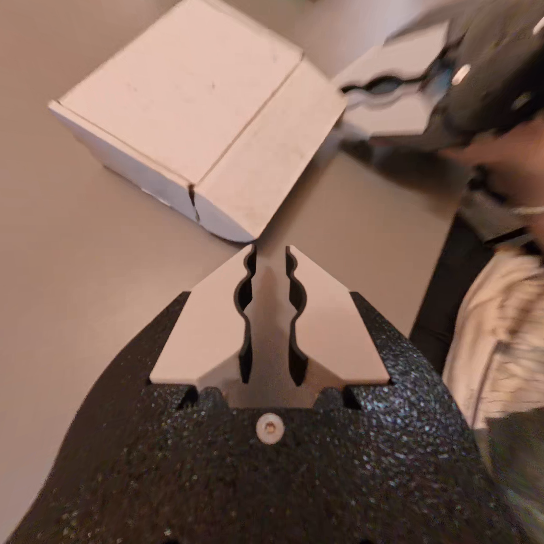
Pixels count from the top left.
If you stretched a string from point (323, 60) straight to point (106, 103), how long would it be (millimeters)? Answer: 244 millimeters.
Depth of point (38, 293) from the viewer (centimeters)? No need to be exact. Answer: 17 centimeters.
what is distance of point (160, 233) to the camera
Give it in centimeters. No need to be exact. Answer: 19 centimeters.
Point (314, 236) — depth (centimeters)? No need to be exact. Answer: 21 centimeters.
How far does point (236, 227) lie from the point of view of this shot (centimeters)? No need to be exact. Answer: 16 centimeters.
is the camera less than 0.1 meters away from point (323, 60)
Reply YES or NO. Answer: NO.
